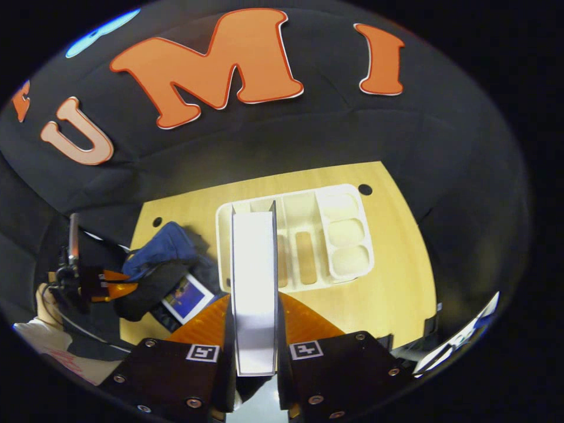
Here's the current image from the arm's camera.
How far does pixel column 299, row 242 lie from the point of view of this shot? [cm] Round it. 55
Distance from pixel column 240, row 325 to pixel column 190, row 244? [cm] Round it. 46
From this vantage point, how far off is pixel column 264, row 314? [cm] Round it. 11
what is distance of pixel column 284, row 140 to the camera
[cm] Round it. 50
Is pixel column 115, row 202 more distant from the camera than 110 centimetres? no
